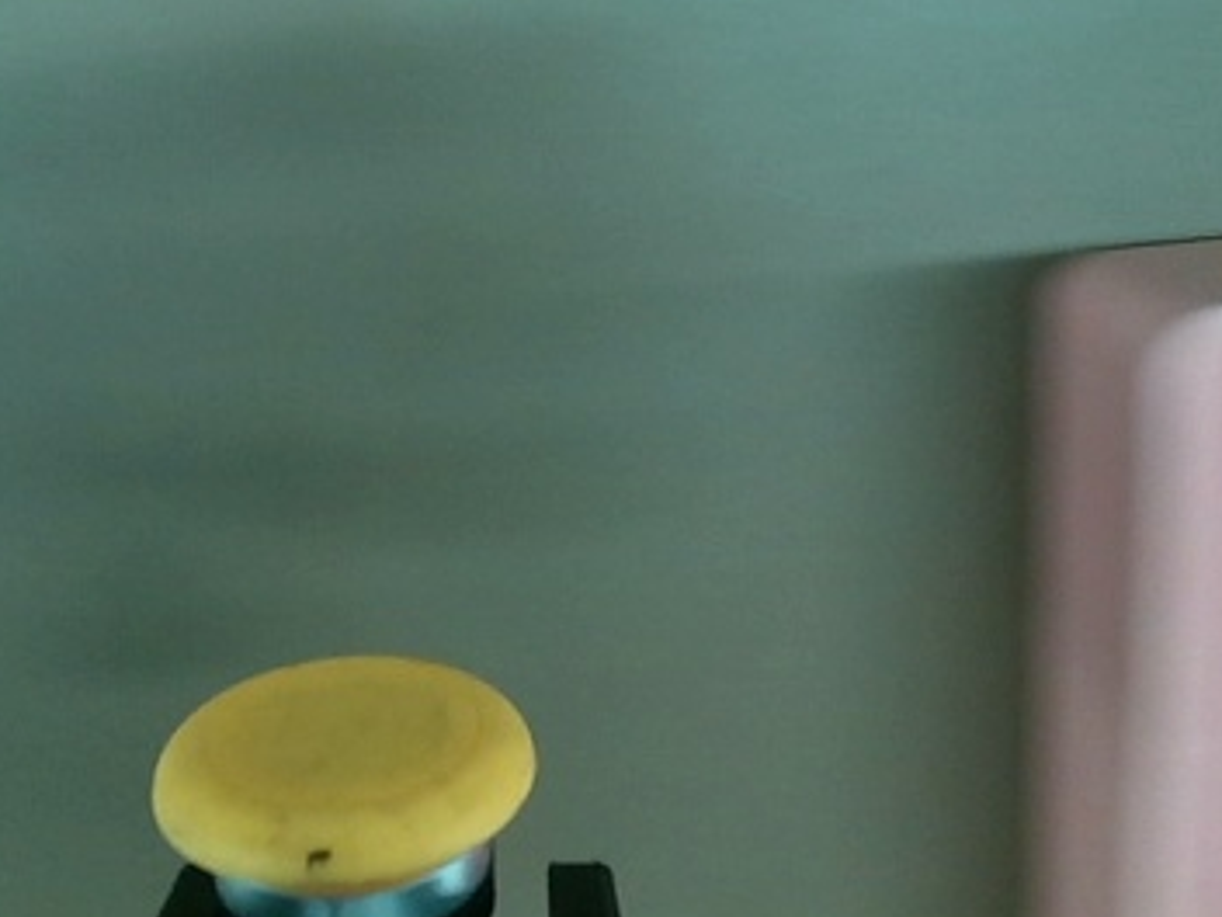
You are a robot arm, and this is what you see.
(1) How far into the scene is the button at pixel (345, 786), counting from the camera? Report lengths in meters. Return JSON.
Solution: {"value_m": 0.14}
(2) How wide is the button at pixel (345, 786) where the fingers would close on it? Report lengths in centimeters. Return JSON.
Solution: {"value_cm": 4}
